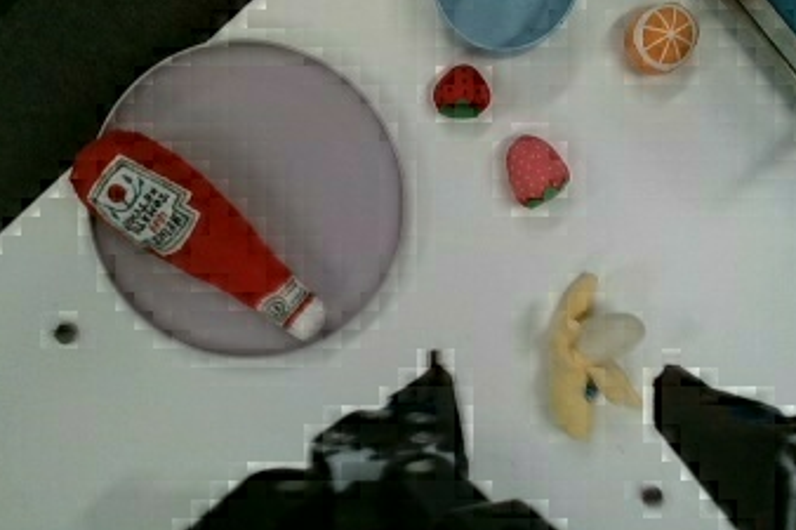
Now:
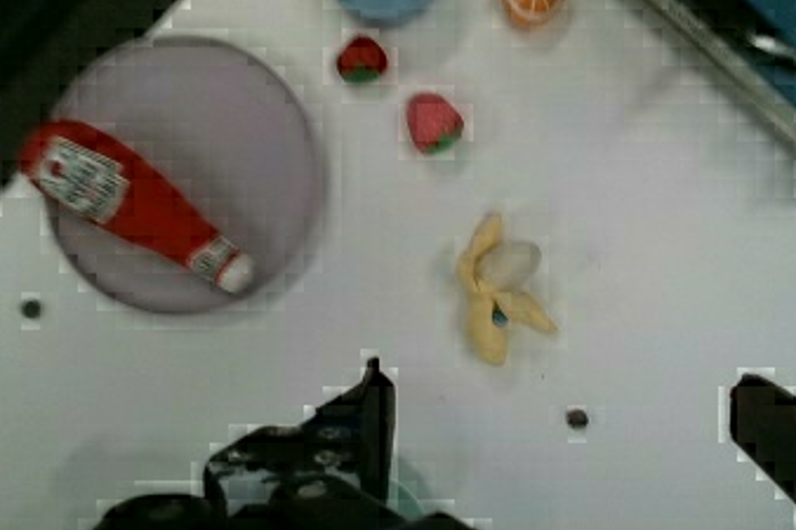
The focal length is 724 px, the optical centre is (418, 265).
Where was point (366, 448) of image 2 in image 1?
on the gripper
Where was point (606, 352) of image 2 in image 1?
[482, 276]
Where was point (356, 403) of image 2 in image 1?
on the gripper
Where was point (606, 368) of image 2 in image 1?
[481, 293]
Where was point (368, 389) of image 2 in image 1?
on the gripper
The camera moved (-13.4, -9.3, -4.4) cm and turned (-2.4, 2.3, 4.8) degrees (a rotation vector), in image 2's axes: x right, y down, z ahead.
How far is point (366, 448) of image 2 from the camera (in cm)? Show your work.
Match in image 1: it moves with the camera, so can't triangulate
Estimated depth: about 11.9 cm
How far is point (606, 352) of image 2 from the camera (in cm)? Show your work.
Match in image 1: (482, 276)
Lens distortion: small
Without the rotation = (482, 276) rotated by (2.4, -2.3, -4.8) degrees = (452, 242)
Parallax in x = 452 - 606 = -154 px
Pixels from centre = 452 - 418 = 34 px
Depth = (focal length * move right - pixels from centre * move ahead) / parallax = (724 * (-13.4) - 34 * (-4.4)) / (-154) = (-9701.6 - (-149.6)) / (-154) = -9552 / (-154) = 62.0 cm
